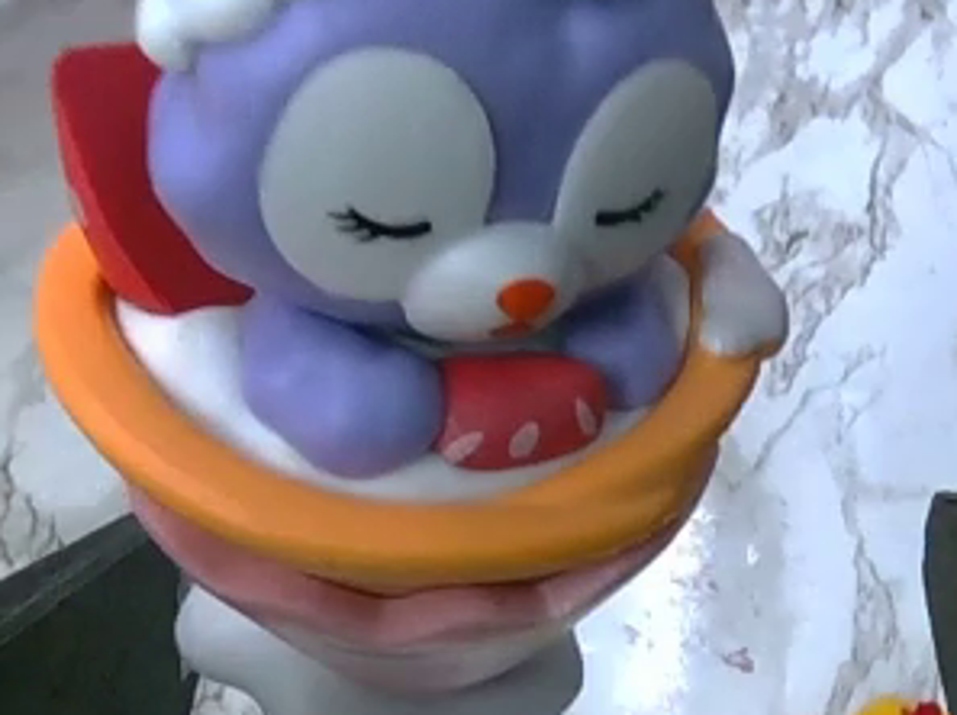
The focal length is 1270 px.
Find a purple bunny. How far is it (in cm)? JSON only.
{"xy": [443, 149], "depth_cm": 6.9}
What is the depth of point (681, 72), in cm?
7.5
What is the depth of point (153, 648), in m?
0.130
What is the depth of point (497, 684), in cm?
10.8
